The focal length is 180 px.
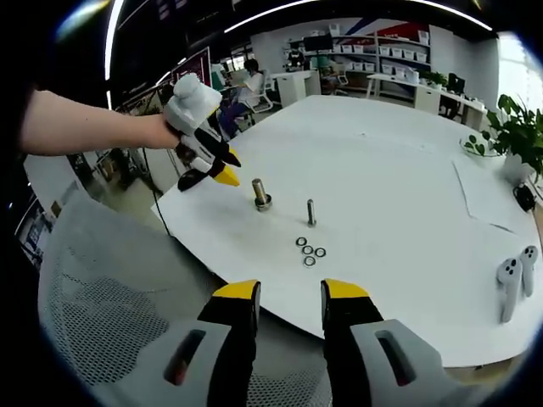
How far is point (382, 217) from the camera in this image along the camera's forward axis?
29.8 centimetres

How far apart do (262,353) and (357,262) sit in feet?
0.634

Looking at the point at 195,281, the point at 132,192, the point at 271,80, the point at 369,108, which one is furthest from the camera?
the point at 271,80

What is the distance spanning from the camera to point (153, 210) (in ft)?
1.476

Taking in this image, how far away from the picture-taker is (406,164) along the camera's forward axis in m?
0.394

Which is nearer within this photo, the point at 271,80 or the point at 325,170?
the point at 325,170

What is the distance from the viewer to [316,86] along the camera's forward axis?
11.088 feet

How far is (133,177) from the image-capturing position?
2.689 metres

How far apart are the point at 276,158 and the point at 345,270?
1.211 ft

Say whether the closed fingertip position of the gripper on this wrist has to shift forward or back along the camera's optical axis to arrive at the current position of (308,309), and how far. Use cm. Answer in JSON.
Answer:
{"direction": "forward", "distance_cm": 8.6}

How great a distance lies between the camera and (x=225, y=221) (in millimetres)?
363

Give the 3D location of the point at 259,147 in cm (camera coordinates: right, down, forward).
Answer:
(-8.1, -18.9, 58.3)

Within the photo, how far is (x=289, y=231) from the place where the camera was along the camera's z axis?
0.316 meters

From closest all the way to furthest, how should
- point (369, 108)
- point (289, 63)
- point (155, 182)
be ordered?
point (369, 108) < point (155, 182) < point (289, 63)

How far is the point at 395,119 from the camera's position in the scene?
0.630m

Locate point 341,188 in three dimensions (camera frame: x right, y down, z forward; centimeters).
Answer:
(12.5, -3.1, 37.1)

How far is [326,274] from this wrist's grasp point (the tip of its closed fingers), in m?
0.140

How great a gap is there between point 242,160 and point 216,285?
385 mm

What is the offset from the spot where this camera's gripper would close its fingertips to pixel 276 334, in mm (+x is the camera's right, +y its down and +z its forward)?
(-21, 124, 68)

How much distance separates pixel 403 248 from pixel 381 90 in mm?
5369

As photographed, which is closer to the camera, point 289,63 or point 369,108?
point 369,108

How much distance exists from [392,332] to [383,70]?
555.6 cm

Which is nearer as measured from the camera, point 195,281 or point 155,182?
point 195,281

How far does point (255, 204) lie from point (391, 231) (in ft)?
0.872

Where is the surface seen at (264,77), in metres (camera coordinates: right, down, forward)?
(-0.272, -1.803, 2.115)

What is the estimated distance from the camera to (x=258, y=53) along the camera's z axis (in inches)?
160.79

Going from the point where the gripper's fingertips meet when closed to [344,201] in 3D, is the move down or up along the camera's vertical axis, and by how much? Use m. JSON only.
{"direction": "up", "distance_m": 0.058}
